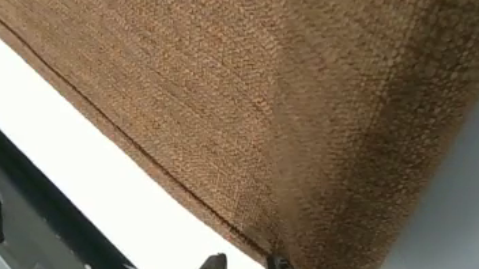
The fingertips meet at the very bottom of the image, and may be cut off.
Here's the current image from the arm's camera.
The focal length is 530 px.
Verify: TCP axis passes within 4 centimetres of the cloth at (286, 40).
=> No.
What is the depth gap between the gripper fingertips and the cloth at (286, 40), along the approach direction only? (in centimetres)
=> 1.7
